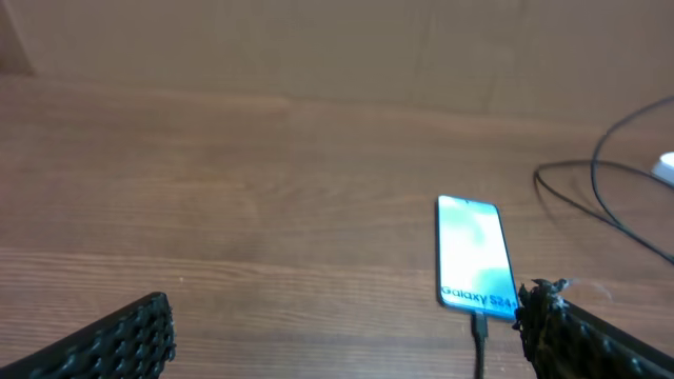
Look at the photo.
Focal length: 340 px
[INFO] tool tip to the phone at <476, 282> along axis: 8 in
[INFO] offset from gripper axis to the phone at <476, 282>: right by 5 in and down by 6 in
